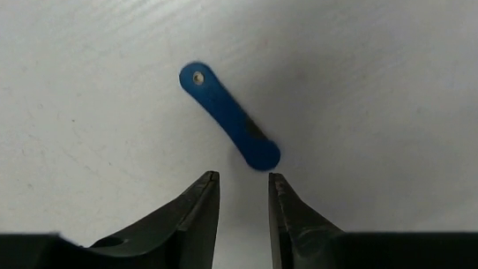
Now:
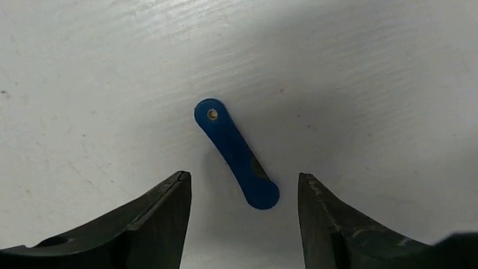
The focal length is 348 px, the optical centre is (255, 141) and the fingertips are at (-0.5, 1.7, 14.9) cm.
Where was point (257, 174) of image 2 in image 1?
[254, 135]
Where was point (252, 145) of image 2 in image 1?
[244, 104]
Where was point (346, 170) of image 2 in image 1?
[345, 119]
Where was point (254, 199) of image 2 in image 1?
[254, 161]
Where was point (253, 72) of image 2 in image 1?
[237, 31]
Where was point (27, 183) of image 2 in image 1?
[27, 177]
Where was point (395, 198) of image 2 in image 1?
[400, 141]
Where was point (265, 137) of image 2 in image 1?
[256, 94]
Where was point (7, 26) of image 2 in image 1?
out of view
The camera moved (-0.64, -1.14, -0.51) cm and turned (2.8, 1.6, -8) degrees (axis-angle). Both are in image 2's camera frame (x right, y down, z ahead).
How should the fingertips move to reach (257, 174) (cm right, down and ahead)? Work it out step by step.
Same point in image 1: (254, 135)
Lens distortion: small
Without the rotation = (254, 135) rotated by (-2.8, -1.6, 8) degrees = (244, 151)
Parallax in y = 151 - 174 = -23 px
Pixels from centre = 151 - 141 = 10 px
Depth = (focal length * move down - pixels from centre * move ahead) / parallax = (348 * (-1.14) - 10 * (-0.51)) / (-23) = (-396.72 - (-5.1)) / (-23) = -391.62 / (-23) = 17.0 cm
Right of the camera = (x - centre x) * depth / focal length = (257 - 255) * 17.0 / 348 = 0.1 cm
Down from the camera = (y - centre y) * depth / focal length = (174 - 141) * 17.0 / 348 = 1.6 cm
From the fingertips = (right, down, depth) - fingertips = (0.1, 1.6, 17.0) - (-0.5, 1.7, 14.9) = (0.6, -0.1, 2.1) cm
Is that point where the fingertips would close? maybe
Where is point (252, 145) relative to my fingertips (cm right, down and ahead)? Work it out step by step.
Same point in image 1: (244, 104)
Lens distortion: small
Without the rotation = (244, 104) rotated by (-2.8, -1.6, 8) degrees = (238, 119)
Parallax in y = 119 - 145 = -26 px
Pixels from centre = 119 - 141 = -22 px
Depth = (focal length * move down - pixels from centre * move ahead) / parallax = (348 * (-1.14) - (-22) * (-0.51)) / (-26) = (-396.72 - 11.22) / (-26) = -407.94 / (-26) = 15.7 cm
Right of the camera = (x - centre x) * depth / focal length = (252 - 255) * 15.7 / 348 = -0.1 cm
Down from the camera = (y - centre y) * depth / focal length = (145 - 141) * 15.7 / 348 = 0.2 cm
From the fingertips = (right, down, depth) - fingertips = (-0.1, 0.2, 15.7) - (-0.5, 1.7, 14.9) = (0.4, -1.5, 0.8) cm
Is that point where the fingertips would close? no
